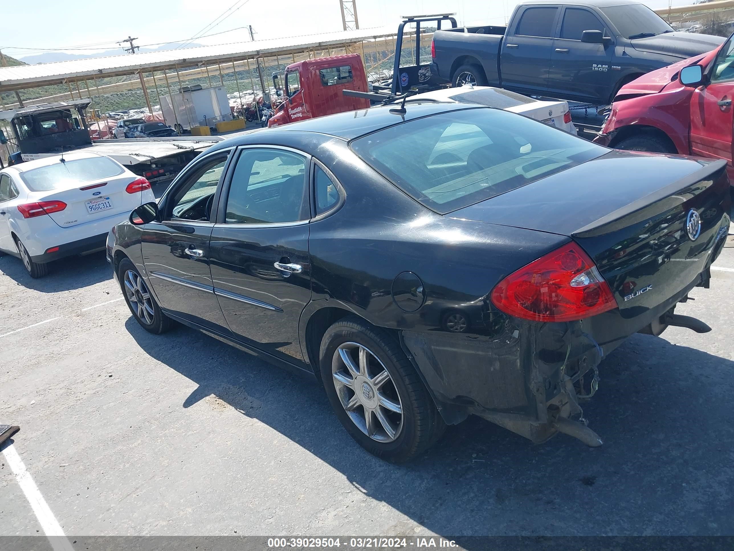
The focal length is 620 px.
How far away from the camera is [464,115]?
388 cm

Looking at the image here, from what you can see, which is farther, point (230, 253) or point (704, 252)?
point (230, 253)

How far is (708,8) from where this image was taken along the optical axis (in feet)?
77.0

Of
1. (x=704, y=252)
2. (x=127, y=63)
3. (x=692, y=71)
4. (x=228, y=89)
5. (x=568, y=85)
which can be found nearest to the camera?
(x=704, y=252)

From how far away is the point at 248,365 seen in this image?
4.73 metres

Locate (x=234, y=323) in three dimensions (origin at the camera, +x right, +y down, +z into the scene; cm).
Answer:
(-89, 32, 414)

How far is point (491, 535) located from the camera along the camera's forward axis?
8.66 feet

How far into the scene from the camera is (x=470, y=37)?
1143cm

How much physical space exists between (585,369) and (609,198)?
0.78 metres

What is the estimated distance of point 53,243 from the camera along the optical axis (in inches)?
314

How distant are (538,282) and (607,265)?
1.03 ft

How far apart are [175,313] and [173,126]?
2812 centimetres

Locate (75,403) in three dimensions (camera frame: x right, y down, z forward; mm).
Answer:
(-2184, 963, 4617)

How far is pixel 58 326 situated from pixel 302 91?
12678mm

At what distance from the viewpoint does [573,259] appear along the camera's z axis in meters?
2.43

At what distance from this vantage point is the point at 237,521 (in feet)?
9.96

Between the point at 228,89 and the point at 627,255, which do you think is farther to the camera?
the point at 228,89

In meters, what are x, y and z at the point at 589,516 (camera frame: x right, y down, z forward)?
(0.95, 1.03, 2.64)

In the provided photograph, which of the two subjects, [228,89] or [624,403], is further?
[228,89]

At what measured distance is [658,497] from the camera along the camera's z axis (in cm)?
268

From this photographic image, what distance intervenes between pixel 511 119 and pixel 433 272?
5.91ft

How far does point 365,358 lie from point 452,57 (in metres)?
10.1

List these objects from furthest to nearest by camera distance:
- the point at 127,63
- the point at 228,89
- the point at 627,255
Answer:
the point at 228,89, the point at 127,63, the point at 627,255
